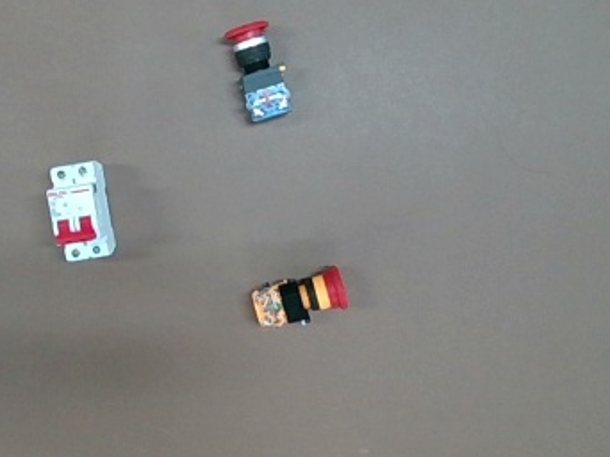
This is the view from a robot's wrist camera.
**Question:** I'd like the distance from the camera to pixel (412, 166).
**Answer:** It's roughly 24.0 inches from the lens.

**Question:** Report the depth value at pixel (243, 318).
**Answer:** About 23.9 inches from the camera.

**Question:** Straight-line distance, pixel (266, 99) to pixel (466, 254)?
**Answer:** I'd say 8.7 inches.

